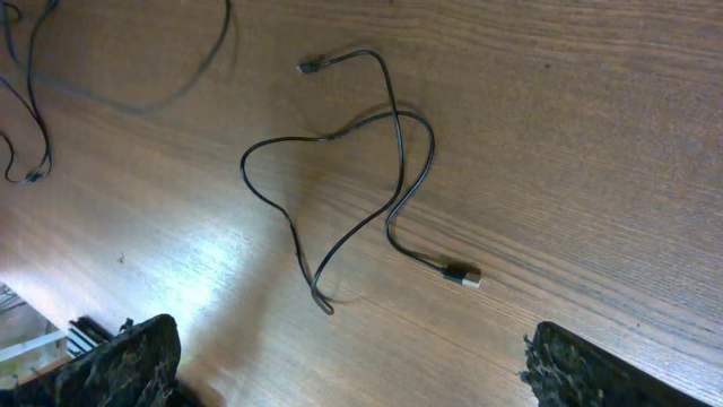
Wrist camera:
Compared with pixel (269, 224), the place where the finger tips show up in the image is lower.
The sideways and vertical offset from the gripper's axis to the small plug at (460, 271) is 8 cm to the right and 11 cm down.
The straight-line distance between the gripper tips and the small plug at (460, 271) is 23 cm.
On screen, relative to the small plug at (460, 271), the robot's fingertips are lower.
